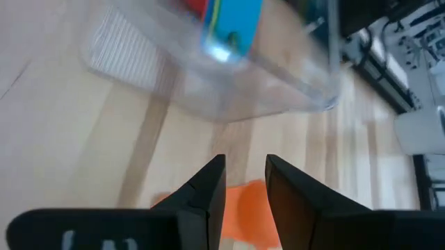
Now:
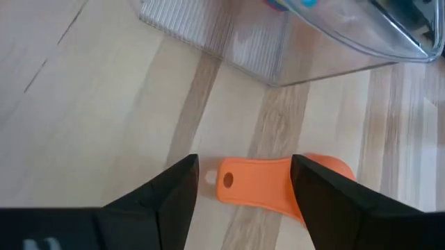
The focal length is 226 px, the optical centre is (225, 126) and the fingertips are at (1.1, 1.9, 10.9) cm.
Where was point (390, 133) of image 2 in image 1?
[329, 149]
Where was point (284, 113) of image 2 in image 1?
[232, 144]
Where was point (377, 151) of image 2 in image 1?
[320, 162]
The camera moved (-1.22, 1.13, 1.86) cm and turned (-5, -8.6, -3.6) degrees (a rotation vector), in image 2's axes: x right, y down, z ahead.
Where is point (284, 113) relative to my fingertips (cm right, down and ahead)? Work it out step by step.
Match in image 1: (232, 144)
Lens distortion: small
With the camera's turn undone = (232, 144) rotated by (5, 8.6, 3.6) degrees = (266, 126)
Parallax in x = 266 - 284 = -18 px
Pixels from centre = 266 - 225 = 41 px
Depth = (focal length * move right - pixels from centre * move ahead) / parallax = (226 * (-1.22) - 41 * 1.86) / (-18) = (-275.72 - 76.26) / (-18) = -351.98 / (-18) = 19.6 cm
Right of the camera = (x - centre x) * depth / focal length = (284 - 225) * 19.6 / 226 = 5.1 cm
Down from the camera = (y - centre y) * depth / focal length = (113 - 126) * 19.6 / 226 = -1.1 cm
From the fingertips = (right, down, depth) - fingertips = (5.1, -1.1, 19.6) - (1.1, 1.9, 10.9) = (4.0, -3.0, 8.7) cm
Between the fingers? no
